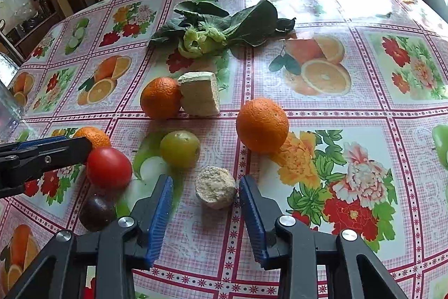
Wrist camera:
Horizontally in the photo, is the path from the dark plum to the round beige cake to the right or to the left?
=> Right.
With the green fruit near (179, 148) as the goal, is the required motion of the red tomato near (108, 167) to the left or to the right in the image?
=> Right.
Within the camera frame, is the dark plum situated up or down from the green fruit near (179, 148)?
=> Down.
Which way, left or right, should the beige block near (199, 93) be dragged across the image to reach the red tomato near (108, 167)?
=> Left.
Tell me if the green fruit near (179, 148) is up or down from the beige block near (199, 93) in this photo.
=> Down.
